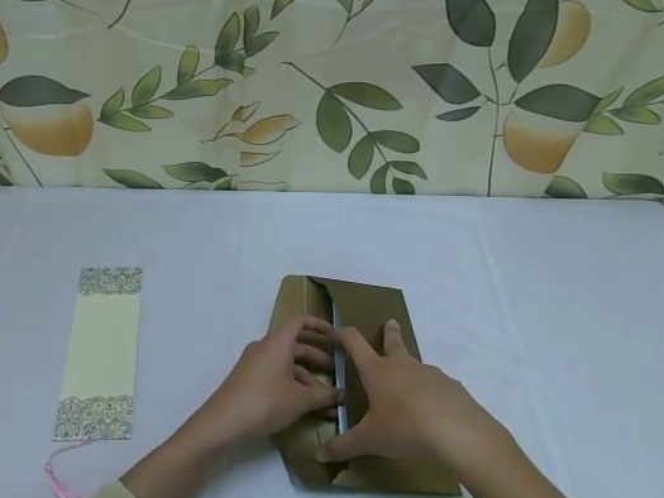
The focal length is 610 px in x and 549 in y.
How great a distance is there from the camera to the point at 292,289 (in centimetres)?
61.0

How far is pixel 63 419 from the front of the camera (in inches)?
20.52

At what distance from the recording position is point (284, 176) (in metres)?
0.754

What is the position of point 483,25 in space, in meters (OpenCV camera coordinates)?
(0.142, -0.238, 0.597)

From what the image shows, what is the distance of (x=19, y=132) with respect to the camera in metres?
0.643

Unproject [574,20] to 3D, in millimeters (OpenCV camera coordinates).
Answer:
(228, -245, 618)

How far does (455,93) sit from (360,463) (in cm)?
41.3

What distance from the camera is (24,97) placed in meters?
0.603

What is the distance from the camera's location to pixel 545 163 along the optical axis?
2.491 feet

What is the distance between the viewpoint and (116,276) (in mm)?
640

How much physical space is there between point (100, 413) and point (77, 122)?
35.3 cm

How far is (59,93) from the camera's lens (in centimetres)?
60.4

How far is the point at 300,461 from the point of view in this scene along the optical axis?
0.530 metres

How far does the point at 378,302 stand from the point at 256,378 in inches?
7.29

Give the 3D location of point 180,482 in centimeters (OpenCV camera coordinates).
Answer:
(-10.9, 18.5, 44.1)
